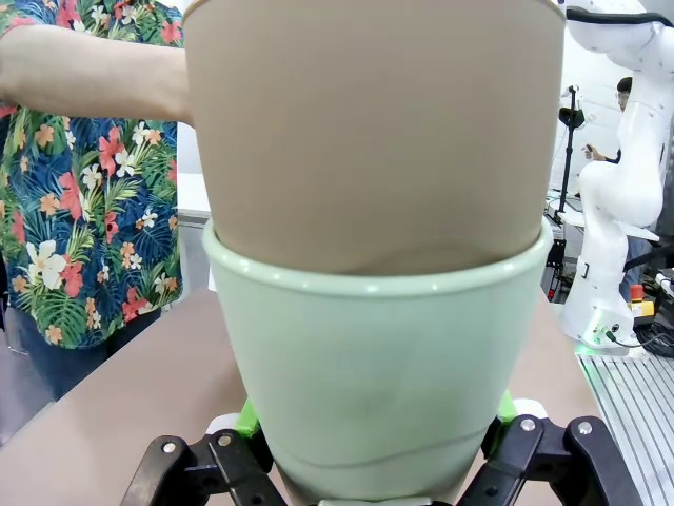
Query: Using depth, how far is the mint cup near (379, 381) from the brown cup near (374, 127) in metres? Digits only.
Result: 0.045
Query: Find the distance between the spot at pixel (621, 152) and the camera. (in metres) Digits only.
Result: 0.614
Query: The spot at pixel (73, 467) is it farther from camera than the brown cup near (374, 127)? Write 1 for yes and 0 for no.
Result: 1
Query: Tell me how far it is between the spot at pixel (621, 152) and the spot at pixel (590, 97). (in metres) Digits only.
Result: 2.769
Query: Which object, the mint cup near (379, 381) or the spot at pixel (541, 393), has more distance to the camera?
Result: spot at pixel (541, 393)
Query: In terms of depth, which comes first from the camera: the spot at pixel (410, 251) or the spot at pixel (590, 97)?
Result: spot at pixel (410, 251)
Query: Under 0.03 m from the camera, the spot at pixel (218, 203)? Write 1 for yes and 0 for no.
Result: 0
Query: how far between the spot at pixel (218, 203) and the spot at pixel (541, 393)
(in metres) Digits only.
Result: 0.458
